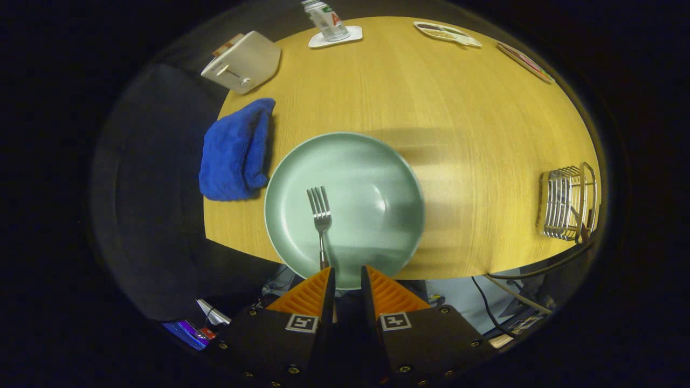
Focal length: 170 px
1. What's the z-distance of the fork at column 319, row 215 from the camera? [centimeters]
22.3 cm
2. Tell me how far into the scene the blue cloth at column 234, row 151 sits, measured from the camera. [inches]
7.7 in
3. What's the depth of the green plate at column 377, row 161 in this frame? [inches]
7.8 in
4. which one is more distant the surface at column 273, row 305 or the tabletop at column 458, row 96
The tabletop at column 458, row 96
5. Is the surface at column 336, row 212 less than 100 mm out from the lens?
No
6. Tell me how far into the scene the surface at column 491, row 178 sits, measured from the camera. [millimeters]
162 mm
